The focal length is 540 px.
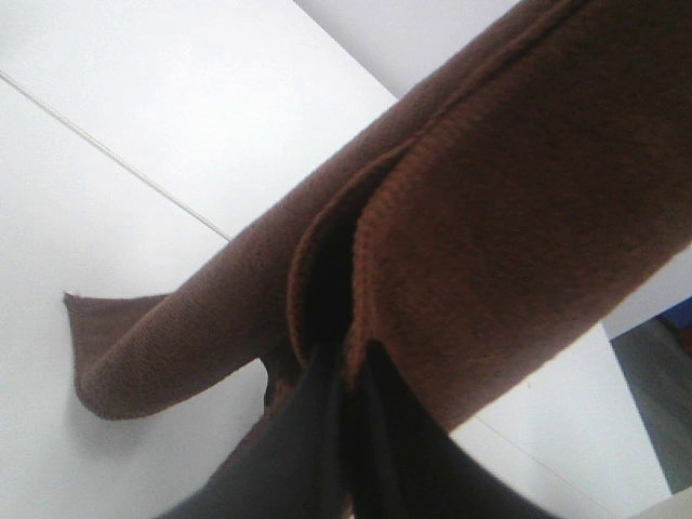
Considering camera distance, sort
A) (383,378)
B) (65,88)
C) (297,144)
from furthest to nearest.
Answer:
(297,144) → (65,88) → (383,378)

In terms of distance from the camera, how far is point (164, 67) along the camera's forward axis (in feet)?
1.411

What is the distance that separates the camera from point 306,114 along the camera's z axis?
533mm

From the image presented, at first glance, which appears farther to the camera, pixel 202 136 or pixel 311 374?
pixel 202 136

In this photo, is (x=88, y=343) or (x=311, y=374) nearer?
(x=311, y=374)

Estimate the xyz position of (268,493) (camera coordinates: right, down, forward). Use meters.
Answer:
(-0.009, 0.030, 0.064)

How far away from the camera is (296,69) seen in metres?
0.577

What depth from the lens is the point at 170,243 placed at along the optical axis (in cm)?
33.0

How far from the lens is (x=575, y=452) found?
49.2 cm

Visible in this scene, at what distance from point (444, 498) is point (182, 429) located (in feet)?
0.760

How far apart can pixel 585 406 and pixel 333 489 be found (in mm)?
570

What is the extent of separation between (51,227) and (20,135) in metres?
0.062

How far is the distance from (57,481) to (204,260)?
5.89 inches

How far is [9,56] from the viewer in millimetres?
333

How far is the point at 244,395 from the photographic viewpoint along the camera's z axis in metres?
0.298

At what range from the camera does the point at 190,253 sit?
0.336 metres

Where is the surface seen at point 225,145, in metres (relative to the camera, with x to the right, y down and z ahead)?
(-0.094, -0.074, 0.423)
